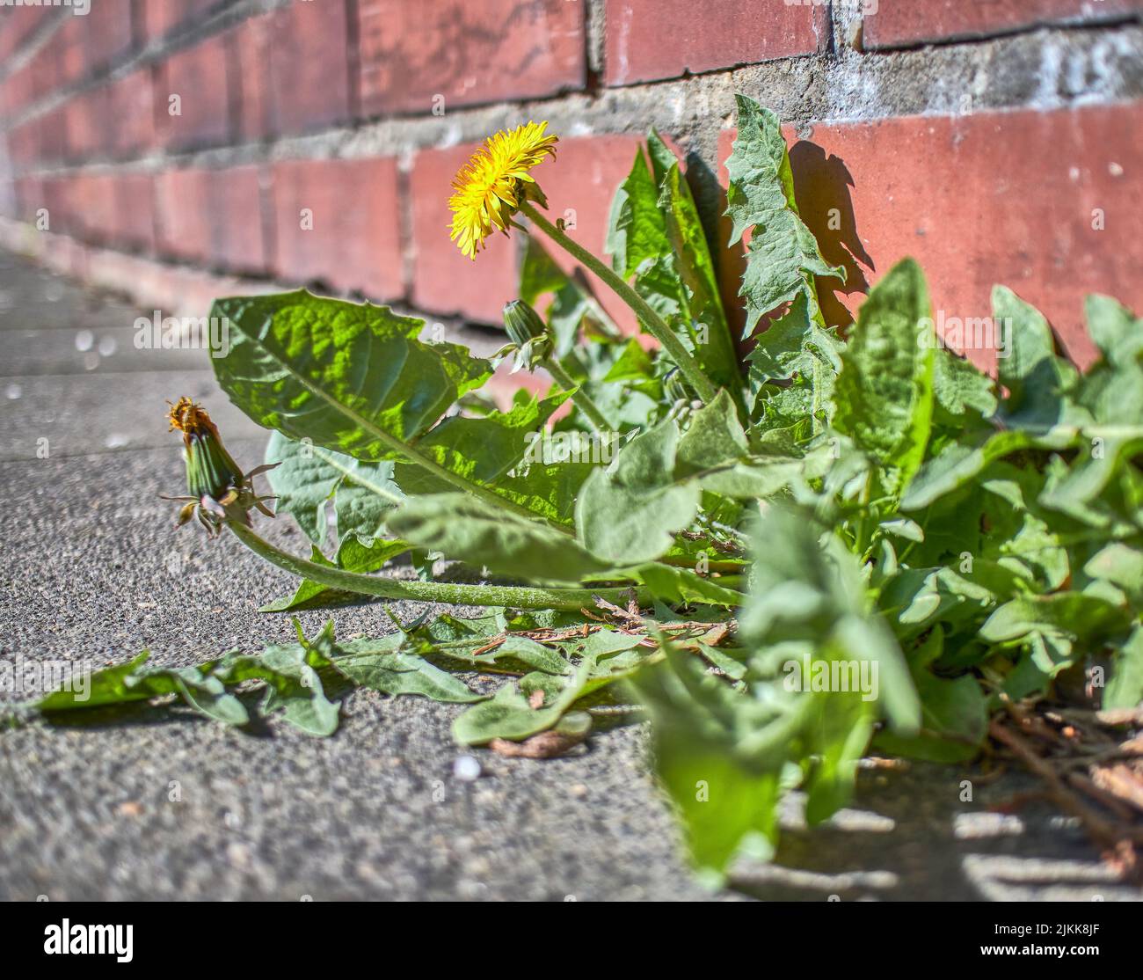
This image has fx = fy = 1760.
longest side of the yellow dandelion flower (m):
0.036
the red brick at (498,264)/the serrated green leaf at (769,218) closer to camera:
serrated green leaf
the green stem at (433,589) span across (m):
0.004
